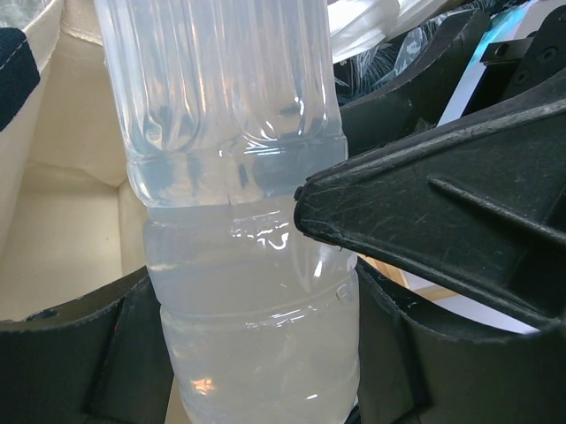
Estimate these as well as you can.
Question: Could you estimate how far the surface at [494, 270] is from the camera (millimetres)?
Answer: ~83 millimetres

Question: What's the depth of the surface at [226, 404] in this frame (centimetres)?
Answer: ~9.0 centimetres

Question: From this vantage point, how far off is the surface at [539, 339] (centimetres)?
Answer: ~3.9 centimetres

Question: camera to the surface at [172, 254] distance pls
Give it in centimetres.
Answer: ~9.0 centimetres

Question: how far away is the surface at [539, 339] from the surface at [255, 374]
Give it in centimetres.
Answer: ~6.8 centimetres

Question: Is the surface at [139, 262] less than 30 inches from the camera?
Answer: yes

